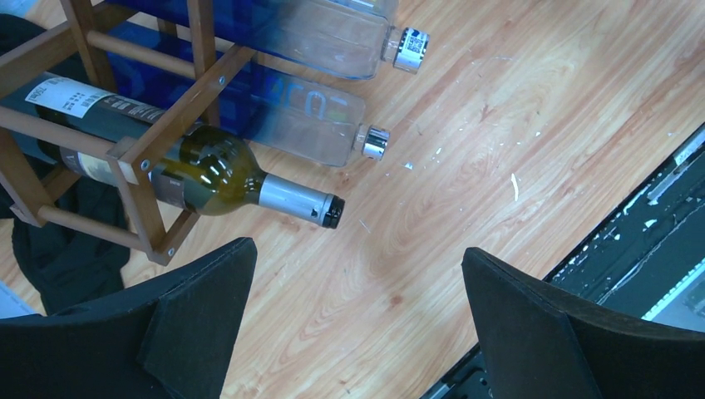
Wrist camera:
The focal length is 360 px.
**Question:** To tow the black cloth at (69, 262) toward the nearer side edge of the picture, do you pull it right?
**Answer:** No.

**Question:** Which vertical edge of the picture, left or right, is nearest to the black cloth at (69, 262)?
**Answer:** Left.

